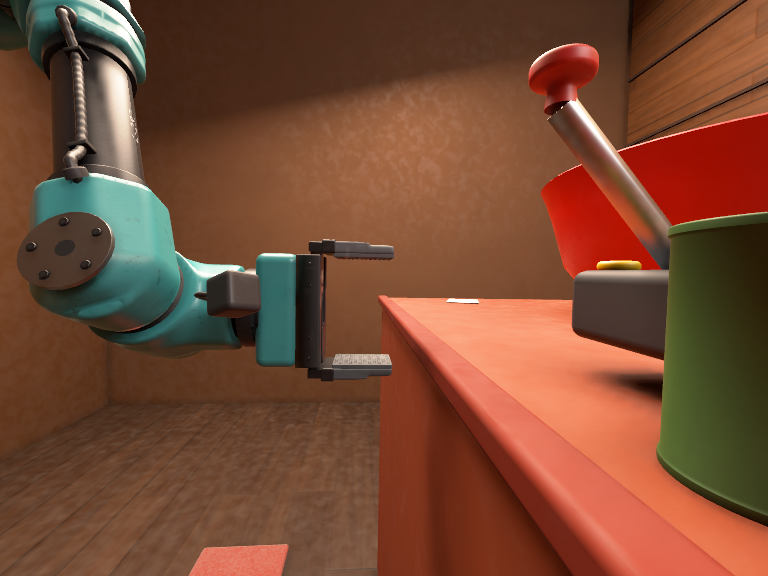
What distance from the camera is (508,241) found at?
214.9cm

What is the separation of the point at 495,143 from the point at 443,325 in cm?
203.7

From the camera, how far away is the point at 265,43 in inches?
78.18

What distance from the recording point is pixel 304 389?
2.09 meters

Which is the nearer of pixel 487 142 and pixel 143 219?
pixel 143 219

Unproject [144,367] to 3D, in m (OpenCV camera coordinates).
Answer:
(-1.416, 0.470, 2.014)

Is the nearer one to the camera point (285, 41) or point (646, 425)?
point (646, 425)

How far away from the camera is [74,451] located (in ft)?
4.89

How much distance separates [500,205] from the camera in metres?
2.13

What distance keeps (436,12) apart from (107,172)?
2.46m

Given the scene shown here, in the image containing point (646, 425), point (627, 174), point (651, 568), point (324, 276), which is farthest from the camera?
point (324, 276)

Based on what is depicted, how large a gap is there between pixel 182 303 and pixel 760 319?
0.31m

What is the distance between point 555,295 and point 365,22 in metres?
2.03

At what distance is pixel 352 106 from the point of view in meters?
2.04

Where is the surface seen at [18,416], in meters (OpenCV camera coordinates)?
(-1.583, 0.557, 1.475)

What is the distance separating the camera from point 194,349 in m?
0.29

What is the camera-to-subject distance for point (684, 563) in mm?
70

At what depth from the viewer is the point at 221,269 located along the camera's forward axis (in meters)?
0.29

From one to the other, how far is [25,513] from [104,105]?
1547mm

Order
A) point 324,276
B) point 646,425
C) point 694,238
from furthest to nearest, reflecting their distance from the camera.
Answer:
1. point 324,276
2. point 646,425
3. point 694,238

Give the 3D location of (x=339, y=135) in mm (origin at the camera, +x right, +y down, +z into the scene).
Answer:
(-267, -914, 2041)

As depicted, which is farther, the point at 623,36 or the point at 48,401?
the point at 623,36

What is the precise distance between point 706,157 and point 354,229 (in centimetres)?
180.1
